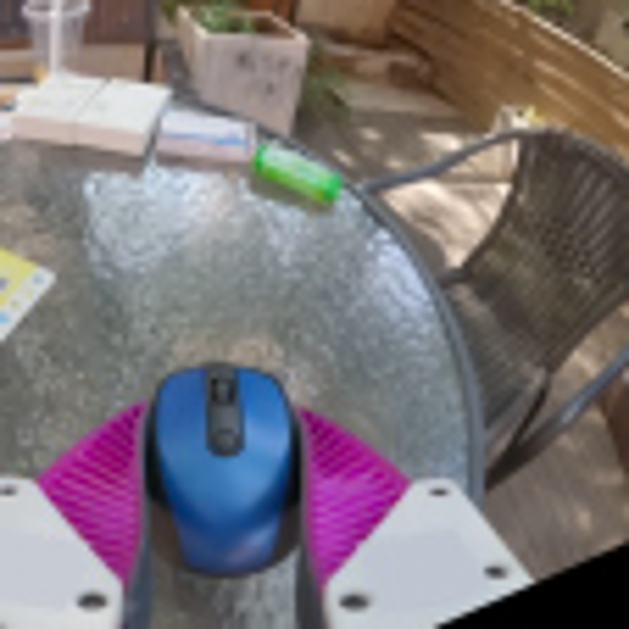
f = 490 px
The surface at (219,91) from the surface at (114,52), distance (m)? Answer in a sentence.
My estimate is 0.612 meters.
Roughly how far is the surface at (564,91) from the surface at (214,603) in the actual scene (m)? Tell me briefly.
Approximately 2.743 meters.
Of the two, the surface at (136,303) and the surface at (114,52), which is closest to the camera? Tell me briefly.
Should be the surface at (136,303).
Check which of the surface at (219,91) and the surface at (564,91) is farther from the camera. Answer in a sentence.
It would be the surface at (564,91).
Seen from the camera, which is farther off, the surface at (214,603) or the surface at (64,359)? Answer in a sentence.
The surface at (64,359) is the farther one.
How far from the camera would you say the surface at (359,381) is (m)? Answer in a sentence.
The depth is 0.341 meters.
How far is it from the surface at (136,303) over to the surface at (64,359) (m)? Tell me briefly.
Just about 0.069 meters.
